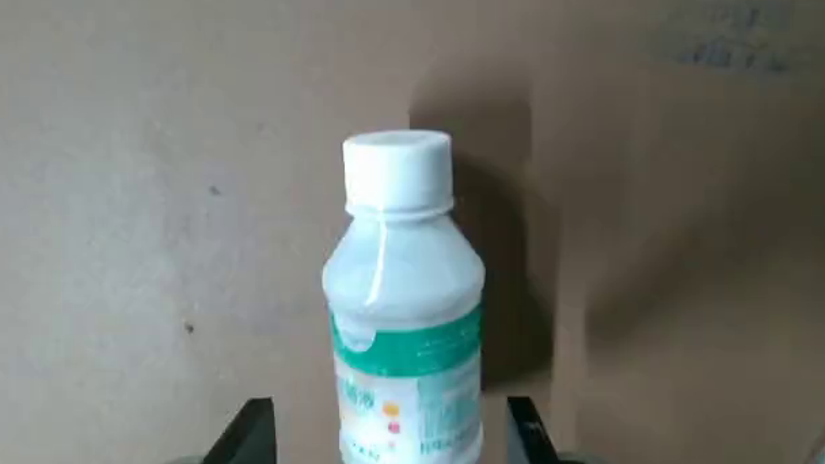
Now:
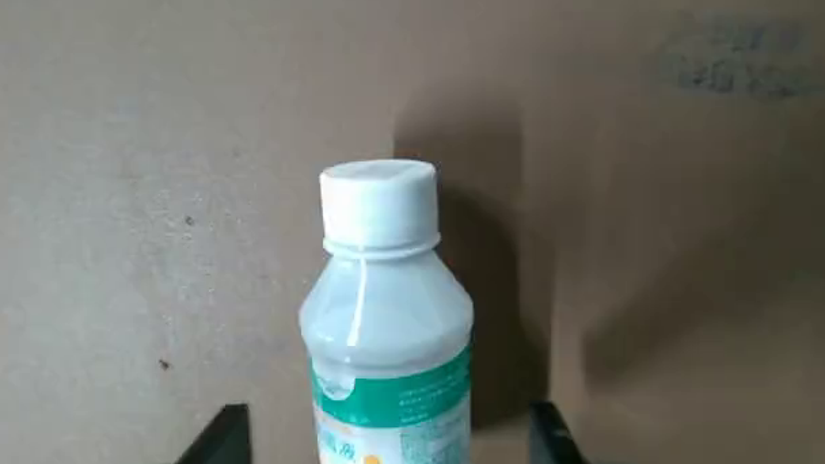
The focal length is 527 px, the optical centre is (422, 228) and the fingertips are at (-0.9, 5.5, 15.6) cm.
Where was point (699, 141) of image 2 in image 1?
[698, 114]
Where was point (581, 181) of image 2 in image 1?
[586, 151]
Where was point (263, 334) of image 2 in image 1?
[284, 298]
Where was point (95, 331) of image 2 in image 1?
[124, 298]
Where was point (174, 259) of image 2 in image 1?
[200, 228]
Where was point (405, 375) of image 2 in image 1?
[422, 328]
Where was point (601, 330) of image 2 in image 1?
[604, 291]
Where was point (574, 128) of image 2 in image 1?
[580, 101]
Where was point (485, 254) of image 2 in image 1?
[494, 221]
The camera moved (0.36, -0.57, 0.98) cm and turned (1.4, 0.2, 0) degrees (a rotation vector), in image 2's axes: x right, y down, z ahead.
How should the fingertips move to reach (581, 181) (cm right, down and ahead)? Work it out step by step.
In image 1: (586, 151)
Lens distortion: small
Corrected for the turn = (586, 151) rotated by (-1.4, -0.2, 0) degrees = (583, 164)
Parallax in y = 164 − 181 = -17 px
Pixels from centre = 164 − 228 = -64 px
Depth = (focal length × move down − pixels from centre × move ahead) ÷ parallax = (527 × (-0.57) − (-64) × 0.98) ÷ (-17) = (-300.39 − (-62.72)) ÷ (-17) = -237.67 ÷ (-17) = 14.0 cm
Right of the camera = (x − centre x) × depth ÷ focal length = (581 − 422) × 14.0 ÷ 527 = 4.2 cm
Down from the camera = (y − centre y) × depth ÷ focal length = (181 − 228) × 14.0 ÷ 527 = -1.2 cm
Offset = (right, down, depth) − fingertips = (4.2, -1.2, 14.0) − (-0.9, 5.5, 15.6) = (5.1, -6.7, -1.6) cm
Is that point where the fingertips would close? no
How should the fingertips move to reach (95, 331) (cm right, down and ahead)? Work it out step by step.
In image 1: (124, 298)
Lens distortion: small
Corrected for the turn = (124, 298) rotated by (-1.4, -0.2, 0) degrees = (121, 311)
Parallax in x = 121 − 95 = 26 px
Pixels from centre = 121 − 422 = -301 px
Depth = (focal length × move right − pixels from centre × move ahead) ÷ parallax = (527 × 0.36 − (-301) × 0.98) ÷ 26 = (189.72 − (-294.98)) ÷ 26 = 484.7 ÷ 26 = 18.6 cm
Right of the camera = (x − centre x) × depth ÷ focal length = (95 − 422) × 18.6 ÷ 527 = -11.5 cm
Down from the camera = (y − centre y) × depth ÷ focal length = (331 − 228) × 18.6 ÷ 527 = 3.6 cm
Offset = (right, down, depth) − fingertips = (-11.5, 3.6, 18.6) − (-0.9, 5.5, 15.6) = (-10.6, -1.9, 3.0) cm
Is that point where the fingertips would close? no
